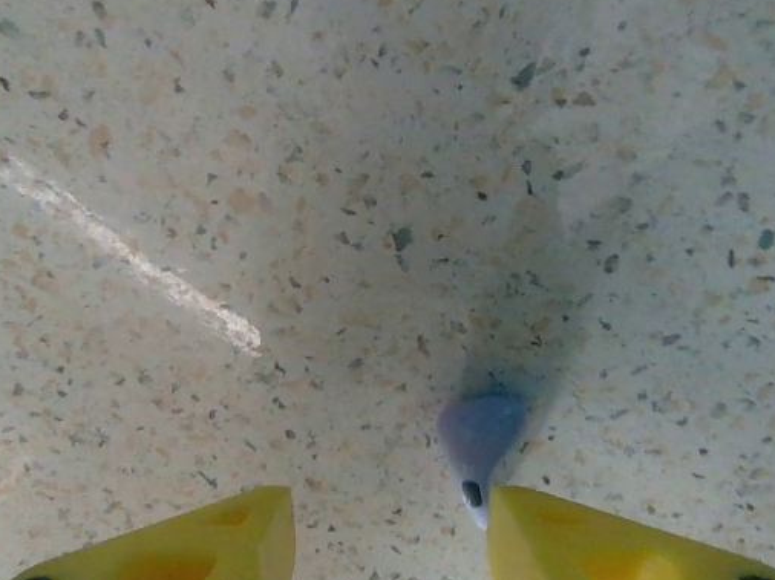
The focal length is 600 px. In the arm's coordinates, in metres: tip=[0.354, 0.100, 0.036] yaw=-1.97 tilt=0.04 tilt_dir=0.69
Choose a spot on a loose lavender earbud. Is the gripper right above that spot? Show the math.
Loose lavender earbud: pixel (480, 439)
Spot straight below the gripper: (391, 412)
Error right in the picture ≈ 0.016 m
Error up in the picture ≈ 0.000 m
Picture right, in the arm's axes = (cos(yaw), sin(yaw)) = (cos(-1.97), sin(-1.97)) = (-0.389, -0.921)
Picture up, in the arm's axes = (-sin(yaw), cos(yaw)) = (0.921, -0.389)
Move = error right · picture right + error up · picture up = 0.016 · (-0.389, -0.921) + 0.000 · (0.921, -0.389) = (-0.006, -0.015) m
Goal = tip + move = (0.354, 0.100) + (-0.006, -0.015) = (0.348, 0.085) m
Length of the move = √((-0.006)² + (-0.015)²) = 0.016 m
Lined up (within 0.02 m)? 0.016 < 0.02, so yes
